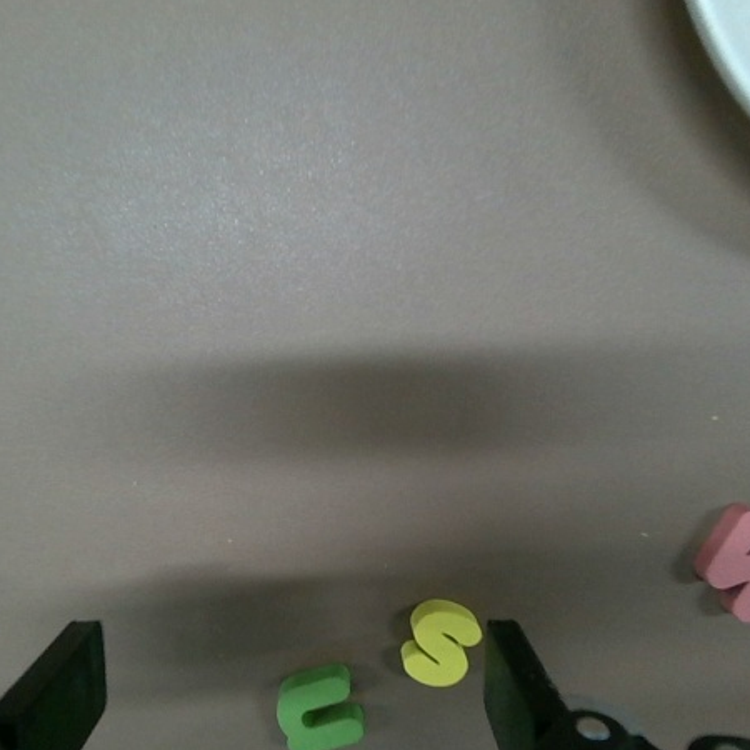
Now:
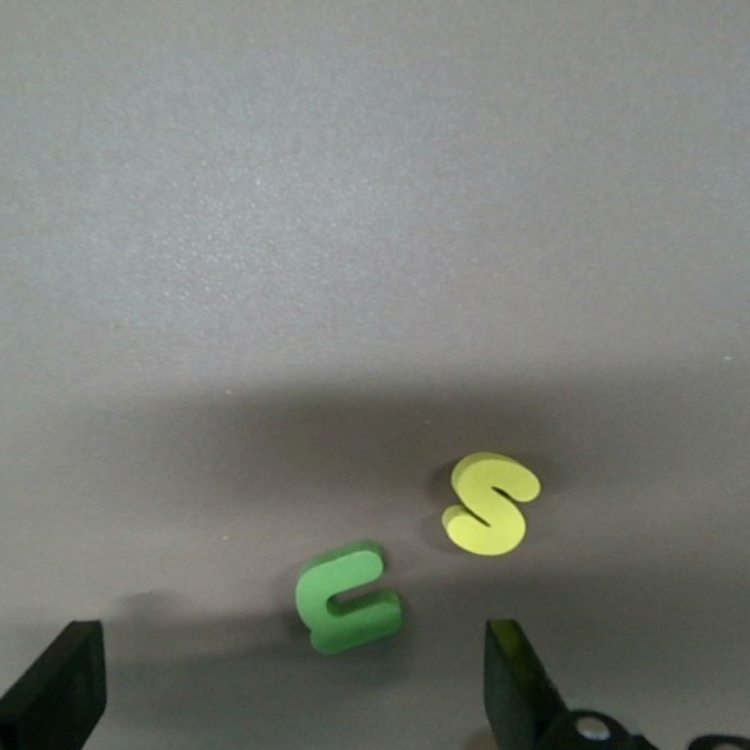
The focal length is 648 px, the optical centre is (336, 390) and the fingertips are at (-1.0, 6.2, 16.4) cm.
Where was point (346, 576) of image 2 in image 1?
[319, 697]
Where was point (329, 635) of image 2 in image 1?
[302, 742]
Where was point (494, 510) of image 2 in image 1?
[443, 651]
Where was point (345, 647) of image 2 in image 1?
out of view
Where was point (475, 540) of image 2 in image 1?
[426, 674]
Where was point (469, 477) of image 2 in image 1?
[424, 624]
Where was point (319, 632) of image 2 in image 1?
[294, 739]
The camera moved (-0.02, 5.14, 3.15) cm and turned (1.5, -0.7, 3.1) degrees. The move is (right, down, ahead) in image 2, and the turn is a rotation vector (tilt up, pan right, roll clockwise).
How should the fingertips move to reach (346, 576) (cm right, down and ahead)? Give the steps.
In image 1: (319, 697)
Lens distortion: small
With the camera's turn undone = (319, 697) rotated by (-1.5, 0.7, -3.1) degrees = (344, 718)
Shift in y = 718 − 576 = 142 px
Pixels from centre = 718 − 390 = 328 px
Depth = (focal length × move down − pixels from centre × move ahead) ÷ shift = (648 × 5.14 − 328 × 3.15) ÷ 142 = (3330.72 − 1033.2) ÷ 142 = 2297.52 ÷ 142 = 16.2 cm
Right of the camera = (x − centre x) × depth ÷ focal length = (346 − 336) × 16.2 ÷ 648 = 0.2 cm
Down from the camera = (y − centre y) × depth ÷ focal length = (576 − 390) × 16.2 ÷ 648 = 4.6 cm
Offset = (right, down, depth) − fingertips = (0.2, 4.6, 16.2) − (-1.0, 6.2, 16.4) = (1.2, -1.6, -0.2) cm
Between the fingers? maybe
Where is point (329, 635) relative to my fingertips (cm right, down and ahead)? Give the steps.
In image 1: (302, 742)
Lens distortion: small
With the camera's turn undone = (302, 742) rotated by (-1.5, 0.7, -3.1) degrees = (329, 765)
Shift in y = 765 − 635 = 130 px
Pixels from centre = 765 − 390 = 375 px
Depth = (focal length × move down − pixels from centre × move ahead) ÷ shift = (648 × 5.14 − 375 × 3.15) ÷ 130 = (3330.72 − 1181.25) ÷ 130 = 2149.47 ÷ 130 = 16.5 cm
Right of the camera = (x − centre x) × depth ÷ focal length = (329 − 336) × 16.5 ÷ 648 = -0.2 cm
Down from the camera = (y − centre y) × depth ÷ focal length = (635 − 390) × 16.5 ÷ 648 = 6.2 cm
Offset = (right, down, depth) − fingertips = (-0.2, 6.2, 16.5) − (-1.0, 6.2, 16.4) = (0.8, 0.0, 0.1) cm
Between the fingers? yes
